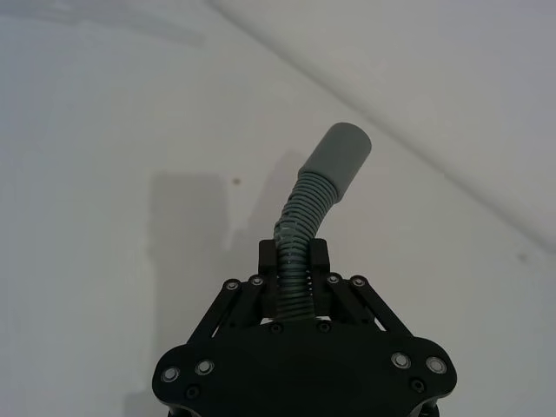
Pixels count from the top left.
Q1. the camera and the spot at pixel x=460, y=247 less than 50 centimetres apart? Yes or no?
A1. yes

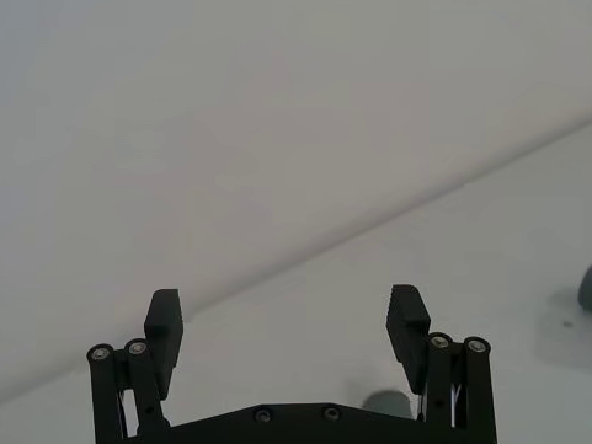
Q2. the camera and the spot at pixel x=585, y=404 less than 40 centimetres apart? Yes or no?
A2. yes

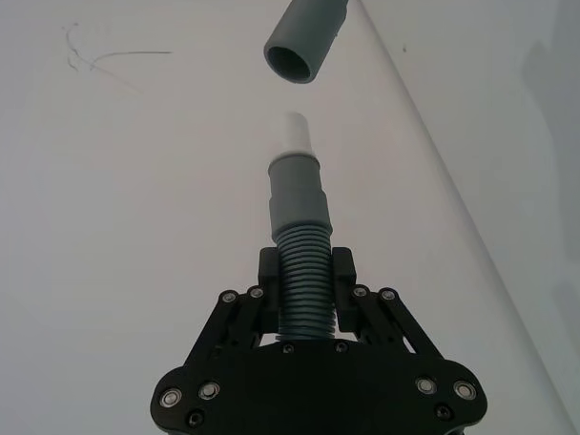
Q3. the camera and the spot at pixel x=417, y=30 less than 70 centimetres apart? Yes or no?
A3. yes

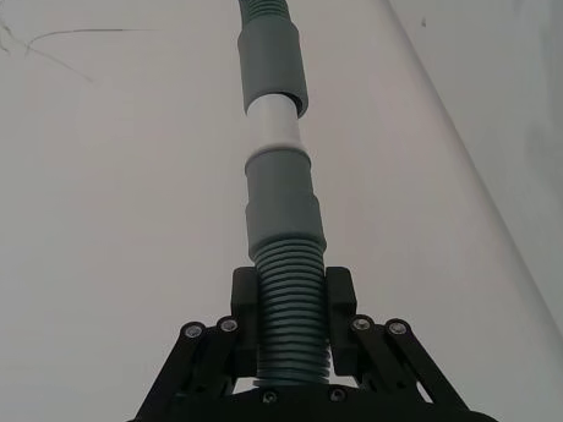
Q4. the camera and the spot at pixel x=168, y=70 less than 80 centimetres apart? Yes or no?
A4. yes

